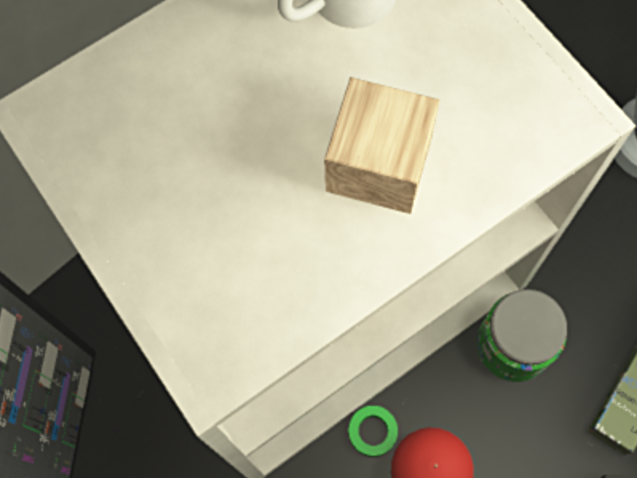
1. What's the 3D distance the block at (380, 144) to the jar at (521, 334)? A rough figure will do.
~43 centimetres
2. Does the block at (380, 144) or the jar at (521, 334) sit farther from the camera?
The jar is further away.
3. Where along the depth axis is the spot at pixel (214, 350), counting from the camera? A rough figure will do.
About 64 centimetres.
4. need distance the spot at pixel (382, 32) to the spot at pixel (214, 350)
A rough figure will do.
They're about 26 centimetres apart.
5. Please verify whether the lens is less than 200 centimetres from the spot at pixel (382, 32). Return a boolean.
True
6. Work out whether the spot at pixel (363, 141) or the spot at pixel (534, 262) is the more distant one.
Farther: the spot at pixel (534, 262)
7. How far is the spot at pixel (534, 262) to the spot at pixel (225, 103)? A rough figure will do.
It's about 43 centimetres.
